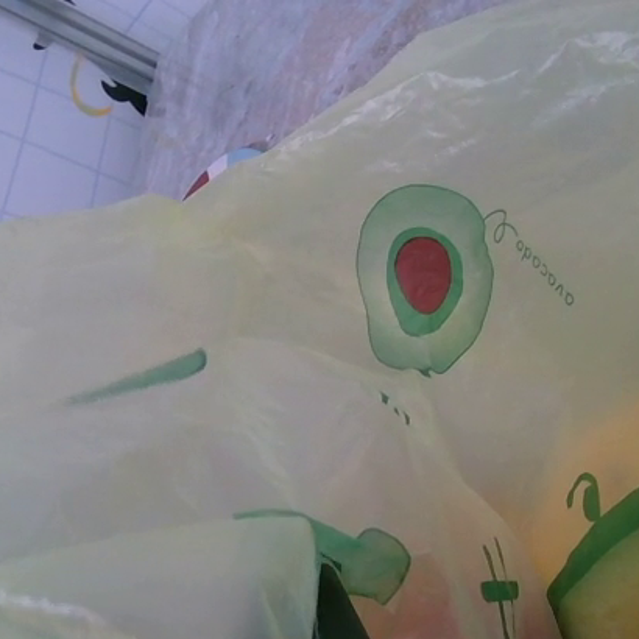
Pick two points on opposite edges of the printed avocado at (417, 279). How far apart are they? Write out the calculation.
Real size ≈ 4.5 cm
Edges: (362, 290), (491, 266)
Apparent size = √((491 − 362)² + (290 − 266)²) = 131 px
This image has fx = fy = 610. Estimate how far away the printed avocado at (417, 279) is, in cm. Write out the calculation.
Distance = focal length × real size / apparent size = 610 × 4.5 / 131 = 21.0 cm
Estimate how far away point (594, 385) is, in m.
0.191
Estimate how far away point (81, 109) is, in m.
0.764
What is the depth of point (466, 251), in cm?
20.8
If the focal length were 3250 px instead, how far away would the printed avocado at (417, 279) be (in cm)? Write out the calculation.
Distance = focal length × real size / apparent size = 3250 × 4.5 / 131 = 111.6 cm
